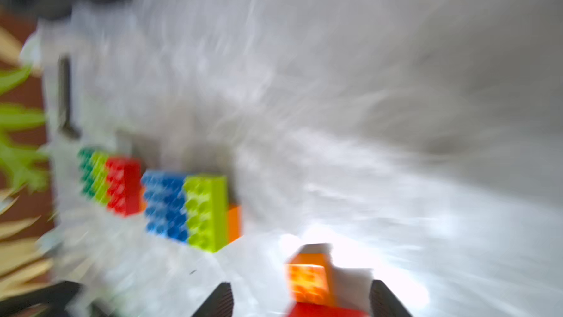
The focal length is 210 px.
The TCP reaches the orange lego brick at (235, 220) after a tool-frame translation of 6.3 cm to the left, 4.9 cm down and 11.1 cm forward.
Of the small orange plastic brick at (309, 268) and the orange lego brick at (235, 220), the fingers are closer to the small orange plastic brick.
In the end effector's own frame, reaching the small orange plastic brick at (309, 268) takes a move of 0.9 cm to the right, 5.6 cm down and 6.2 cm forward.
